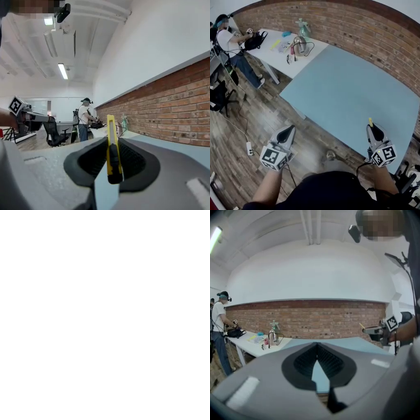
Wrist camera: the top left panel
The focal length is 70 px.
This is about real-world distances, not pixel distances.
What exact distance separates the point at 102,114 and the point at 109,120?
2882 millimetres

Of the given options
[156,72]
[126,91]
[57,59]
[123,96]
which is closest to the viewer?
[156,72]

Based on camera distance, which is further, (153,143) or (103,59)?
(103,59)

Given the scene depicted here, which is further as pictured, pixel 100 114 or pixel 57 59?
pixel 100 114

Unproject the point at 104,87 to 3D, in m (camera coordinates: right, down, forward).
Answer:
(-0.032, -0.522, 2.126)

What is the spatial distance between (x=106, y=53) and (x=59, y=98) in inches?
141.35

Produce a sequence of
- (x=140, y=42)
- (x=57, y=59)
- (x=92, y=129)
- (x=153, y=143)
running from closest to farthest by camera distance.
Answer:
1. (x=153, y=143)
2. (x=140, y=42)
3. (x=92, y=129)
4. (x=57, y=59)

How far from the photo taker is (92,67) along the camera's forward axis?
120.24 inches

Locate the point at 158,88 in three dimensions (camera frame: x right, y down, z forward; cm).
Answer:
(56.5, -17.4, 64.1)

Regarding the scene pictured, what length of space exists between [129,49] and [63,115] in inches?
169.00

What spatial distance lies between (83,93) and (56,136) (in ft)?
9.918

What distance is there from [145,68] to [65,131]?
225.9cm

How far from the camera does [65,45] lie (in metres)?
1.435

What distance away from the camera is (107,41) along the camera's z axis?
1.701 meters

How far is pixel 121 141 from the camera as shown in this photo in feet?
0.313

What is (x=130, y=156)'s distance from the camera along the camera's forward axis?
2.92 inches

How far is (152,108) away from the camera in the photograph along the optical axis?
733 mm

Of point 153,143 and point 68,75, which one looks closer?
point 153,143

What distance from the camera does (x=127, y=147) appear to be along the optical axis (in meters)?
0.082

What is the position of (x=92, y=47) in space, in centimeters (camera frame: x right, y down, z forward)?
(-43.2, -178.3, 191.7)

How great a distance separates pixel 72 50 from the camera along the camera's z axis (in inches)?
64.49

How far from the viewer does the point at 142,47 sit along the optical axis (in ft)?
2.085

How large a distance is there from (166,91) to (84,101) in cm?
182.1
